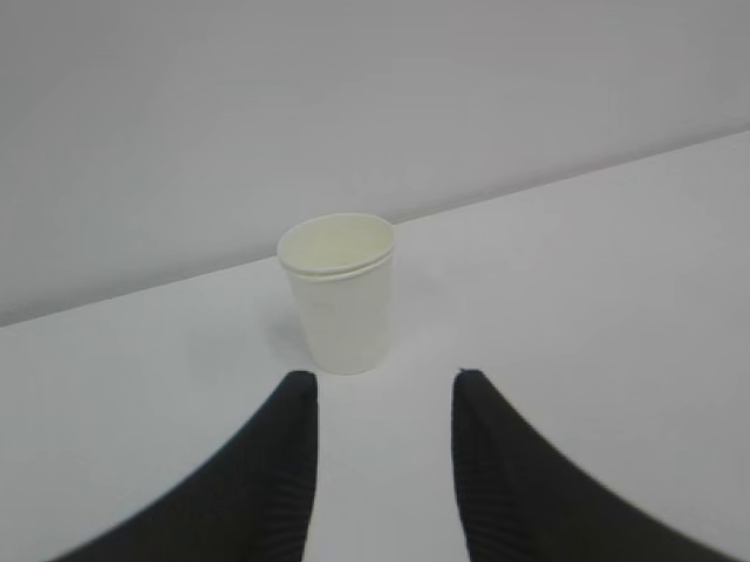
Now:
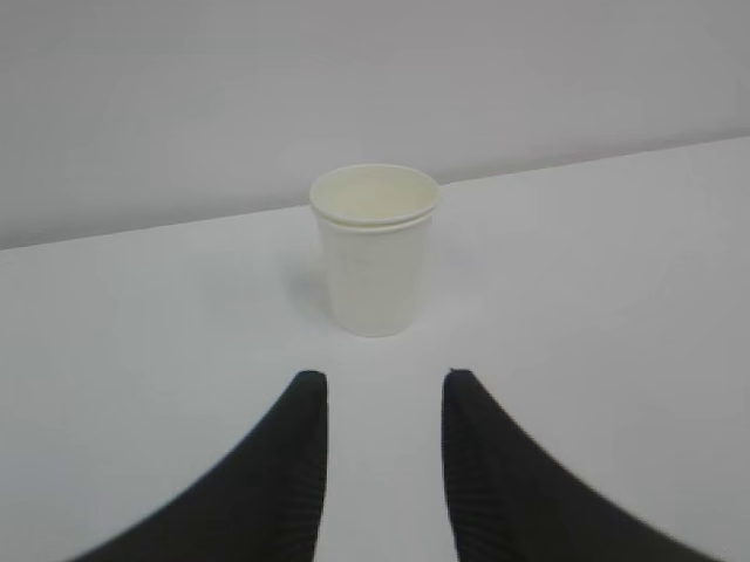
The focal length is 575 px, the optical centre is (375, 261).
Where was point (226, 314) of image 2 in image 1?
[212, 370]
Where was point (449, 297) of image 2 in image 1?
[420, 329]
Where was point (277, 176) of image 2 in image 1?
[249, 231]
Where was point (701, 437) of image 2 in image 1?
[657, 432]
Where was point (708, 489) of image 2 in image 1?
[666, 480]
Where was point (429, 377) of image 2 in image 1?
[406, 407]
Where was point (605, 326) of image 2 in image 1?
[564, 339]
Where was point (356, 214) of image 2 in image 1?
[324, 262]
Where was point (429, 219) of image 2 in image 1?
[389, 260]
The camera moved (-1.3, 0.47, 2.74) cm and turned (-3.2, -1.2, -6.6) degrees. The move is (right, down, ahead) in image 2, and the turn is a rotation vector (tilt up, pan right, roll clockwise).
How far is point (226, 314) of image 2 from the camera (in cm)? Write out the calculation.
Match in image 1: (212, 370)
Lens distortion: small
With the camera's turn undone = (212, 370) rotated by (3.2, 1.2, 6.6) degrees = (217, 318)
Shift in x = 217 - 226 = -9 px, too small to triangulate
Estimated depth: about 36.4 cm
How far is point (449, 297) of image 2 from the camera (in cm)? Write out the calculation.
Match in image 1: (420, 329)
Lens distortion: small
With the camera's turn undone = (420, 329) rotated by (3.2, 1.2, 6.6) degrees = (426, 302)
Shift in x = 426 - 449 = -23 px
Pixels from centre = 426 - 375 = 51 px
Depth = (focal length * move right - pixels from centre * move ahead) / shift = (575 * (-1.3) - 51 * 2.74) / (-23) = (-747.5 - 139.74) / (-23) = -887.24 / (-23) = 38.6 cm
